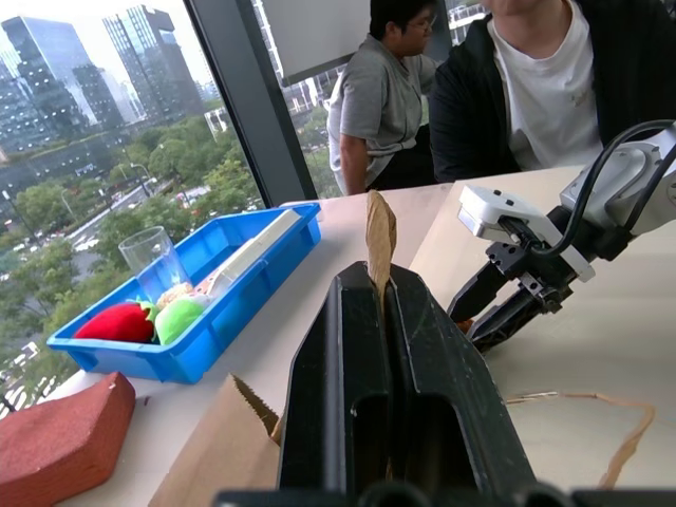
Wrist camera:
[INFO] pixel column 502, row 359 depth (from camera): 33.0cm
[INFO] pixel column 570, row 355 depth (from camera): 31.3cm
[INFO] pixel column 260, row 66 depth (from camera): 116.5cm
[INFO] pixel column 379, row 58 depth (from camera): 124.5cm
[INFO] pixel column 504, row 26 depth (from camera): 79.2cm
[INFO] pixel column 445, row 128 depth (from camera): 88.0cm
